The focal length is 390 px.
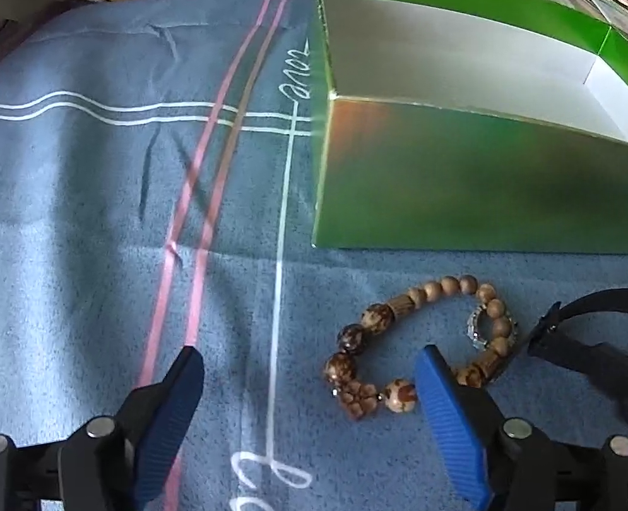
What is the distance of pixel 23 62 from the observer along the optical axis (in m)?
0.253

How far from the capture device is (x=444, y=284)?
148mm

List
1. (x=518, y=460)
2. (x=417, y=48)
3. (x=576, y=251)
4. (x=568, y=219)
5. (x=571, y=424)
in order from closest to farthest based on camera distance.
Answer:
1. (x=518, y=460)
2. (x=571, y=424)
3. (x=568, y=219)
4. (x=576, y=251)
5. (x=417, y=48)

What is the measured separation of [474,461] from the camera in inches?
2.66

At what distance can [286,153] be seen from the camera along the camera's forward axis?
188mm

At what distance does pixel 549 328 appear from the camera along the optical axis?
13.5 centimetres

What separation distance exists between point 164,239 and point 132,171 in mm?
51

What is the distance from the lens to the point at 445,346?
137mm

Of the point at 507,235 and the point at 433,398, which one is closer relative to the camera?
the point at 433,398

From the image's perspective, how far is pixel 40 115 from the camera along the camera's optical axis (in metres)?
0.197

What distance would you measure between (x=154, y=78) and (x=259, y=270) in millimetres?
168

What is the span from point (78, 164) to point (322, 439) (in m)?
0.174

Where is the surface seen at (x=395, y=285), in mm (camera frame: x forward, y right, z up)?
(151, 32, -12)

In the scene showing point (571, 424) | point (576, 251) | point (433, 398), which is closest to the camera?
point (433, 398)

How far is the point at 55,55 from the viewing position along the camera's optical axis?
249 millimetres

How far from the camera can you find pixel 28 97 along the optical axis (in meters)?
0.215

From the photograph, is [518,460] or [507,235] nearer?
[518,460]

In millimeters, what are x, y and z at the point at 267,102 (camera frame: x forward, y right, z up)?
(212, -27, 89)

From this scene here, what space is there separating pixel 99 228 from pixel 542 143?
178 mm

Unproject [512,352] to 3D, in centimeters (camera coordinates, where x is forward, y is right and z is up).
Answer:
(13.4, 7.7, -3.8)

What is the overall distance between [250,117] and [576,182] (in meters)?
0.165

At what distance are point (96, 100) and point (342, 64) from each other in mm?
165

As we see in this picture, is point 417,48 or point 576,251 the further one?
point 417,48
